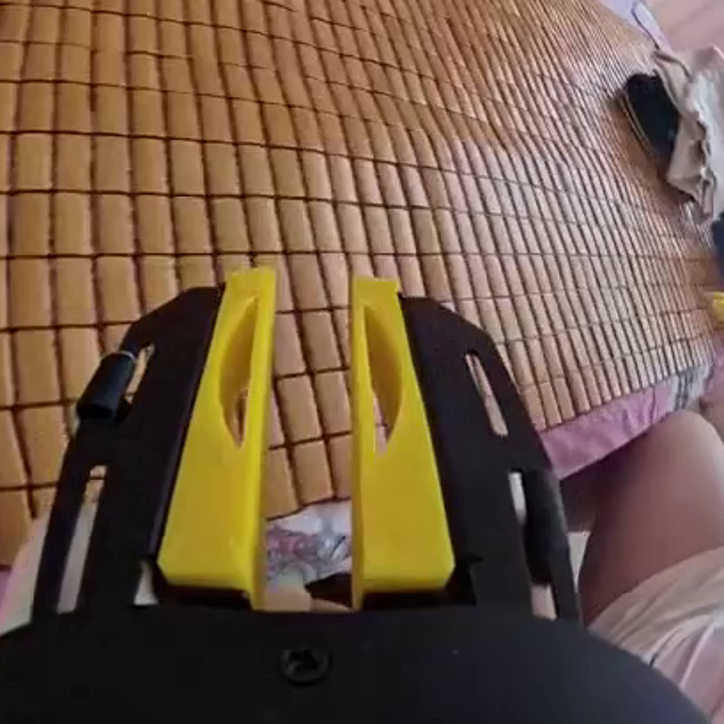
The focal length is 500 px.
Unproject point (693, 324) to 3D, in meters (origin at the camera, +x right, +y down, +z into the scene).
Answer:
(0.507, -0.037, 0.672)

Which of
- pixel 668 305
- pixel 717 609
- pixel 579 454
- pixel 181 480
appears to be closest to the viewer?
pixel 181 480

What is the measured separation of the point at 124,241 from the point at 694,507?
23.08 inches

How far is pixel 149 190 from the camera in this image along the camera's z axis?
0.887 ft

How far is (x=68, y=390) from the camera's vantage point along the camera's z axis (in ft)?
0.75

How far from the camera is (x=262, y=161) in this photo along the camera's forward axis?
31.7 centimetres

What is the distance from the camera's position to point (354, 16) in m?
0.41

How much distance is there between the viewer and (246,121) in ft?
1.04

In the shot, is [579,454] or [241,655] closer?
[241,655]

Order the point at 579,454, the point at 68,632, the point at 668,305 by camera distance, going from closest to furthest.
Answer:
the point at 68,632 < the point at 579,454 < the point at 668,305

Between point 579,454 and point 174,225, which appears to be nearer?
point 174,225

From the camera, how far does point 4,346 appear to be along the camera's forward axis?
0.702 ft

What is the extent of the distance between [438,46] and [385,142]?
201 millimetres

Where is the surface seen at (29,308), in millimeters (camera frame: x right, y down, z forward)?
(-173, -22, 223)

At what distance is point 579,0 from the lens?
2.701 feet

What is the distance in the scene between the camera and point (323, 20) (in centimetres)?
38.7

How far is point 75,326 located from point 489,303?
1.045ft

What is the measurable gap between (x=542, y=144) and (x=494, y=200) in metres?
0.17

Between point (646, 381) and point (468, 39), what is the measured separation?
467 mm

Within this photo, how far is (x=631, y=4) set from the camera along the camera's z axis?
108.6 centimetres

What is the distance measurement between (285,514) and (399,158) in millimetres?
292

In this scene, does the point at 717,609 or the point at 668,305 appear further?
the point at 668,305

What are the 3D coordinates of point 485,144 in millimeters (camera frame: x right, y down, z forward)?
(133, -222, 476)
